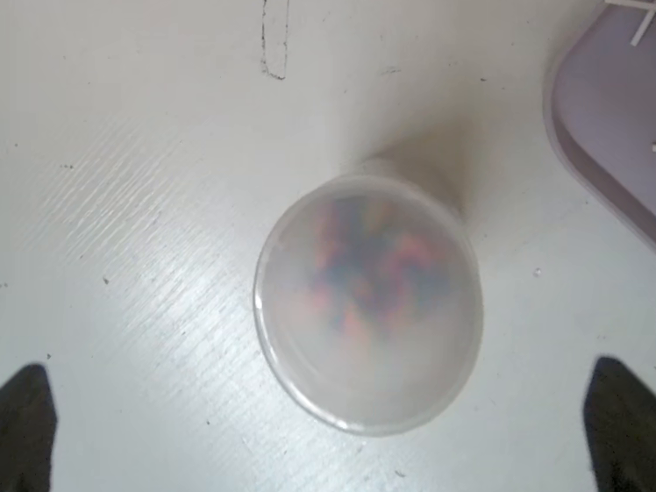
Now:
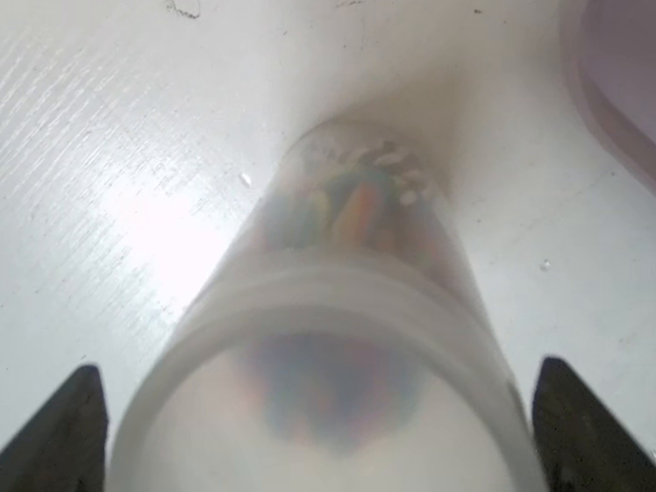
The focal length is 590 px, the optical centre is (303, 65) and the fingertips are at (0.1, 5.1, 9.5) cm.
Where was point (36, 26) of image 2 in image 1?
[170, 82]
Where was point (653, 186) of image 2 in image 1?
[614, 210]
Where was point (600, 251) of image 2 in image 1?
[579, 263]
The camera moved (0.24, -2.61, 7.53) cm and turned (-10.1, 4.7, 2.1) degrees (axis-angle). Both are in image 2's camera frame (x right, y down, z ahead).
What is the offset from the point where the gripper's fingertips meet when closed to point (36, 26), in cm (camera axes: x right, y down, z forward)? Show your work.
Same point in image 1: (170, 82)
Lens distortion: small
Without the rotation = (170, 82) rotated by (10.1, -4.7, -2.1) degrees = (115, -18)
Shift in x = 115 - 36 = 79 px
Pixels from centre = 115 - 303 = -188 px
Depth = (focal length * move right - pixels from centre * move ahead) / shift = (590 * 0.24 - (-188) * 7.53) / 79 = (141.6 - (-1415.64)) / 79 = 1557.24 / 79 = 19.7 cm
Right of the camera = (x - centre x) * depth / focal length = (36 - 303) * 19.7 / 590 = -8.9 cm
Down from the camera = (y - centre y) * depth / focal length = (26 - 65) * 19.7 / 590 = -1.3 cm
Offset = (right, down, depth) - fingertips = (-8.9, -1.3, 19.7) - (0.1, 5.1, 9.5) = (-9.0, -6.4, 10.2) cm
Would the fingertips close on that exact spot? no
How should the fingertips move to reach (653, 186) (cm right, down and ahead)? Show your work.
Same point in image 1: (614, 210)
Lens distortion: small
Without the rotation = (614, 210) rotated by (10.1, -4.7, -2.1) degrees = (551, 90)
Shift in x = 551 - 653 = -102 px
Pixels from centre = 551 - 303 = 248 px
Depth = (focal length * move right - pixels from centre * move ahead) / shift = (590 * 0.24 - 248 * 7.53) / (-102) = (141.6 - 1867.44) / (-102) = -1725.84 / (-102) = 16.9 cm
Right of the camera: about 10.0 cm
Down from the camera: about 3.3 cm
Offset = (right, down, depth) - fingertips = (10.0, 3.3, 16.9) - (0.1, 5.1, 9.5) = (9.9, -1.8, 7.4) cm
Would the fingertips close on that exact spot? no
